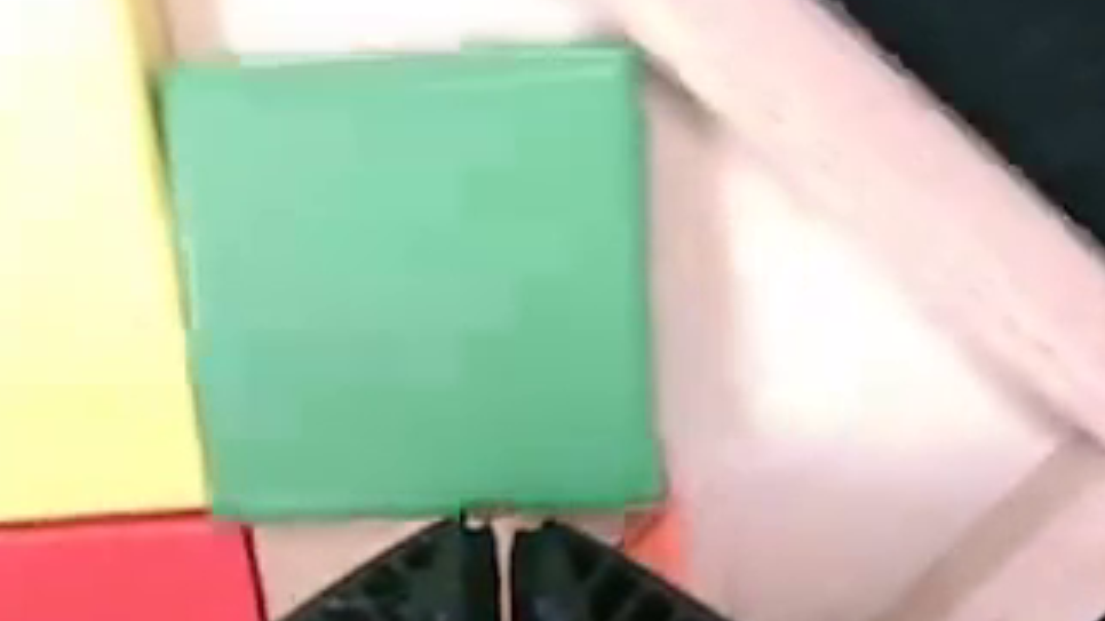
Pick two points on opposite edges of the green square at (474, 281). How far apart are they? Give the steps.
Actual span ≈ 3.8 cm
Endpoints: (184, 293), (647, 274)
Apparent span = sqrt((647 - 184)^2 + (293 - 274)^2) = 463 px
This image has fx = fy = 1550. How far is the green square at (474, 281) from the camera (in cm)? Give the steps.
Depth = focal length * actual span / apparent span = 1550 * 3.8 / 463 = 12.7 cm
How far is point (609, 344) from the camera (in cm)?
12.7
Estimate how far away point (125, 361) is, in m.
0.130
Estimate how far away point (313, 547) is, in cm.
14.0
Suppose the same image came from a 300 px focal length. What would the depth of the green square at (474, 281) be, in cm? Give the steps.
Depth = focal length * actual span / apparent span = 300 * 3.8 / 463 = 2.5 cm
